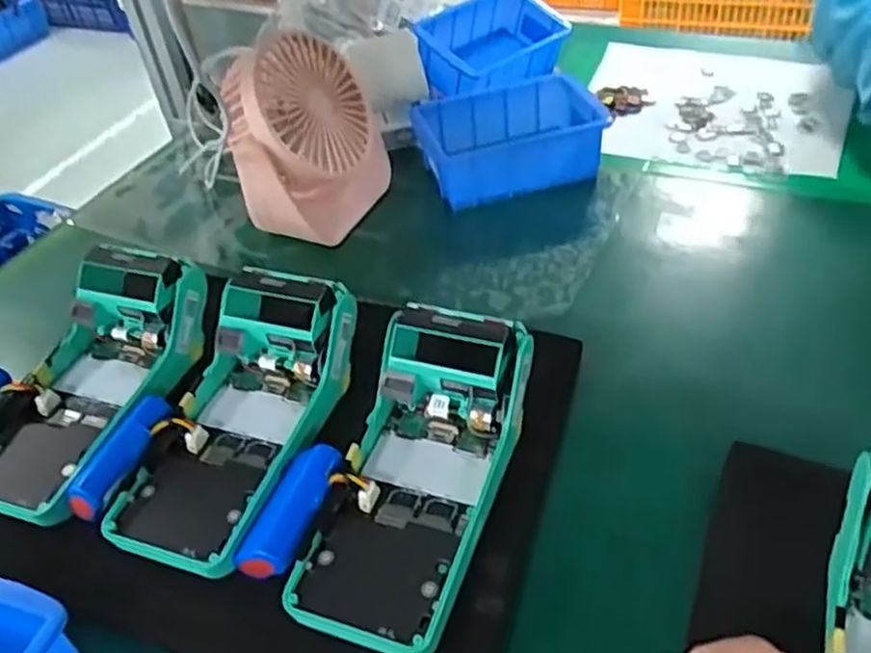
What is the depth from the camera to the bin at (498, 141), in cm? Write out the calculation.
Opposite edges: (425, 159), (610, 116)
Physical size across the line of sight ≈ 15.7 cm
Size in pixels = √((610 - 425)² + (159 - 116)²) = 190 px
Focal length ≈ 740 px
Depth = focal length · physical size / size in pixels = 740 · 15.7 / 190 = 61.1 cm
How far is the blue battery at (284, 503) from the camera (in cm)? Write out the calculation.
Opposite edges: (324, 444), (252, 578)
Physical size across the line of sight ≈ 7.6 cm
Size in pixels = √((324 - 252)² + (578 - 444)²) = 152 px
Depth = focal length · physical size / size in pixels = 740 · 7.6 / 152 = 37.0 cm
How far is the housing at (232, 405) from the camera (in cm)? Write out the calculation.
Opposite edges: (319, 277), (167, 566)
Physical size across the line of sight ≈ 17.9 cm
Size in pixels = √((319 - 167)² + (566 - 277)²) = 327 px
Depth = focal length · physical size / size in pixels = 740 · 17.9 / 327 = 40.5 cm
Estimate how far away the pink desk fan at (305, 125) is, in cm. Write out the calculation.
Opposite edges: (302, 31), (302, 240)
Physical size across the line of sight ≈ 15.8 cm
Size in pixels = 240 - 31 = 209 px
Depth = focal length · physical size / size in pixels = 740 · 15.8 / 209 = 55.9 cm
